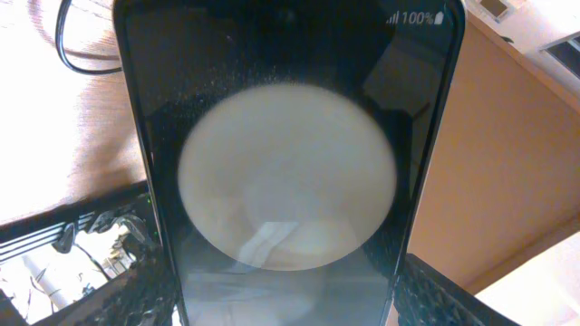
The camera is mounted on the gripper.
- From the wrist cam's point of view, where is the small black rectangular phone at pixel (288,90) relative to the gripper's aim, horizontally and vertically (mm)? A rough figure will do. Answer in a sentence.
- I'd say 1 millimeter right and 57 millimeters up.
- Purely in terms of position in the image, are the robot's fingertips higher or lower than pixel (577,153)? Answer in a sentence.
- The robot's fingertips are lower in the image.
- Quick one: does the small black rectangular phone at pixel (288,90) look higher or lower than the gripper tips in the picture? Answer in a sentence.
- In the picture, the small black rectangular phone at pixel (288,90) appears higher than the gripper tips.
